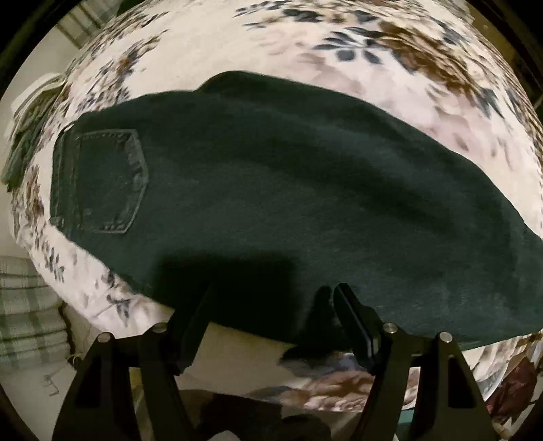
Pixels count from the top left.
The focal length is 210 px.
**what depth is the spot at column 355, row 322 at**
7.9 cm

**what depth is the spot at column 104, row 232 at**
14.3 cm

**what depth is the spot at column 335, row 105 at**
11.6 cm

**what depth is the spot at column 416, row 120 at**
10.8 cm

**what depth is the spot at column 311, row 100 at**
11.9 cm

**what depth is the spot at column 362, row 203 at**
11.6 cm

